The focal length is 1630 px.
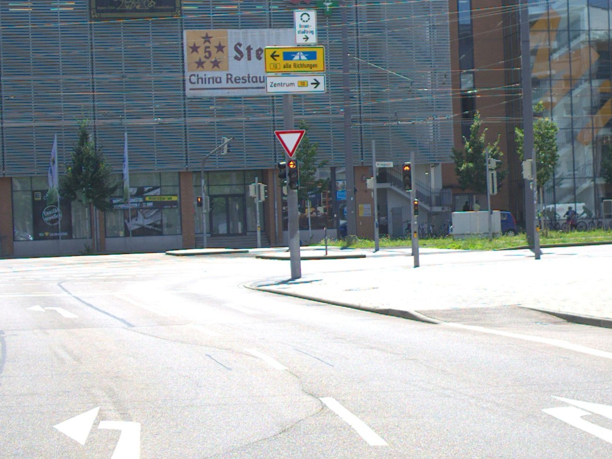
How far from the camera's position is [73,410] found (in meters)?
13.7

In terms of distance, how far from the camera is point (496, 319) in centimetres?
2555

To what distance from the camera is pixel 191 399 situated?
47.5 ft

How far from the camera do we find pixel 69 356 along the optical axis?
779 inches

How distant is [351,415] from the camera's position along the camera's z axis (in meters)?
13.1

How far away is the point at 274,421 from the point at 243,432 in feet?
2.76

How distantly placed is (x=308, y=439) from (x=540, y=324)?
1352cm

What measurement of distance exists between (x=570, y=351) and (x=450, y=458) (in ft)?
29.7

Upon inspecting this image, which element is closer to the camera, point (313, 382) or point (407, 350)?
point (313, 382)

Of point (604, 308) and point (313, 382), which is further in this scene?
point (604, 308)

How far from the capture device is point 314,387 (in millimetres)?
15421

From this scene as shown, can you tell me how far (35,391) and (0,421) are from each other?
2.46 m

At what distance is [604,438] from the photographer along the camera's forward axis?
11211 millimetres

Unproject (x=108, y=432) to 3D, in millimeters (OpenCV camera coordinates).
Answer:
(-1460, 1489, 12097)

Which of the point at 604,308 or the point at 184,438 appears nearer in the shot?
the point at 184,438

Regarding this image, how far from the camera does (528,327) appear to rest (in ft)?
78.0

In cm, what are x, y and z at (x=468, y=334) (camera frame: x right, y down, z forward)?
(225, 144, 2261)

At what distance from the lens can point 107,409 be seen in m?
13.7

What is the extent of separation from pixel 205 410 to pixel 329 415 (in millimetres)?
1127

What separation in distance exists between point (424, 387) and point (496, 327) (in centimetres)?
894

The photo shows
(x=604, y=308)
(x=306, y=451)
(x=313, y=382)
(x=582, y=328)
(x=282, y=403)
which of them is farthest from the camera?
(x=604, y=308)

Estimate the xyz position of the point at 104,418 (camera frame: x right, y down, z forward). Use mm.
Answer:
(-1626, 1516, 13222)

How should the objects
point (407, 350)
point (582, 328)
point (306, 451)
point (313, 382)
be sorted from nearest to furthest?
point (306, 451) < point (313, 382) < point (407, 350) < point (582, 328)
